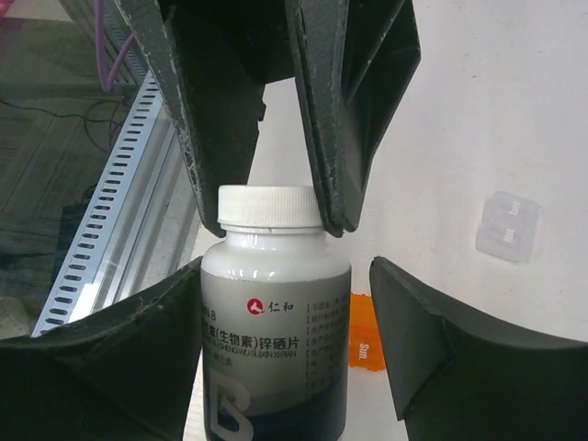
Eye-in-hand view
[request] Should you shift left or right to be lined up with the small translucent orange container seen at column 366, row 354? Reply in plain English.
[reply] Right, as far as I can tell.
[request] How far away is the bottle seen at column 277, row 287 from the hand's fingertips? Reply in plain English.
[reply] Around 0.052 m, I'd say.
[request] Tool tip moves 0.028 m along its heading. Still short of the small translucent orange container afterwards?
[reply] no
